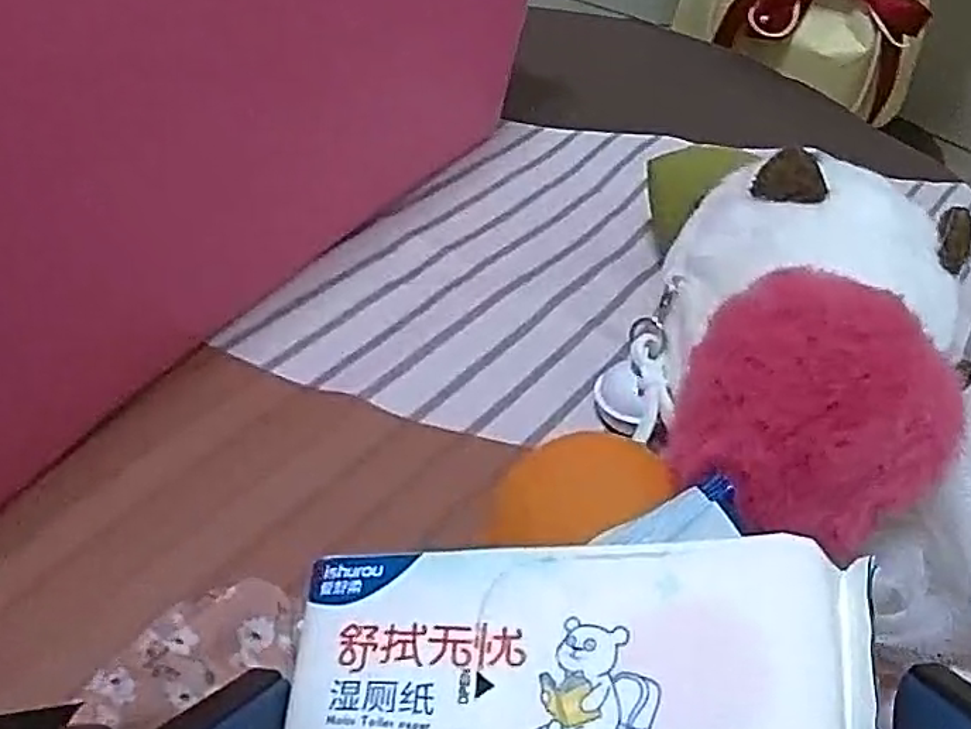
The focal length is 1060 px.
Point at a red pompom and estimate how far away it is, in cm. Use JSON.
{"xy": [817, 394], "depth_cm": 18.1}
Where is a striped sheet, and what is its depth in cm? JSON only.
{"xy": [480, 305], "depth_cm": 28.6}
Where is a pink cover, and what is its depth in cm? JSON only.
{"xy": [198, 12], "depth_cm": 18.1}
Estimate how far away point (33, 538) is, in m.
0.193
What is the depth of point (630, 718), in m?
0.122
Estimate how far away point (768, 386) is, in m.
0.187
